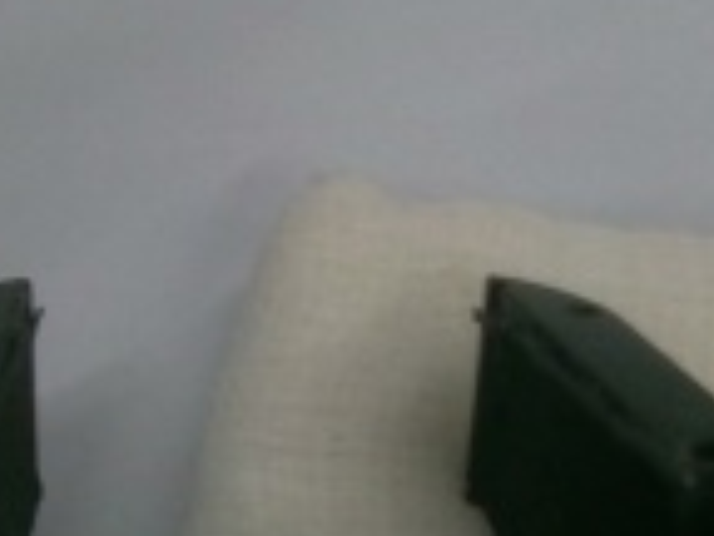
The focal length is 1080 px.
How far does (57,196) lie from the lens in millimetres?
132

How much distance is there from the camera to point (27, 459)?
0.088 m

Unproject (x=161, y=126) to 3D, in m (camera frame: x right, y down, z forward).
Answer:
(-0.026, -0.018, 0.139)

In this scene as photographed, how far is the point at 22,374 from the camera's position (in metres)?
0.087

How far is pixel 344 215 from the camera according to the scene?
131 mm

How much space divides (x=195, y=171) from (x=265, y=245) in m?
0.013

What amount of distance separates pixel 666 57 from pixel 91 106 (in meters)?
0.078

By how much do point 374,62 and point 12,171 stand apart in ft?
0.166

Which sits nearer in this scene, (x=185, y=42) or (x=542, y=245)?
(x=542, y=245)

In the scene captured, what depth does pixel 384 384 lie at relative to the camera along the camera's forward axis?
0.386 ft

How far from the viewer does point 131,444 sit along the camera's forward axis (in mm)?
120

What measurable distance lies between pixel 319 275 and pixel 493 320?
0.035 m

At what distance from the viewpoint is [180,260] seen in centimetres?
13.1

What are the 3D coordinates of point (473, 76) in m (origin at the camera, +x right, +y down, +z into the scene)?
(0.015, -0.025, 0.150)

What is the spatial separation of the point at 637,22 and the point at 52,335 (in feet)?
0.299

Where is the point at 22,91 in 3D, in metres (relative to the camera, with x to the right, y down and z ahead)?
(-0.044, -0.023, 0.137)

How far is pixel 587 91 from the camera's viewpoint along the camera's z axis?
152mm

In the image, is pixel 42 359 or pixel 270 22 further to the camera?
pixel 270 22

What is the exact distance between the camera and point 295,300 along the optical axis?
12.7 centimetres
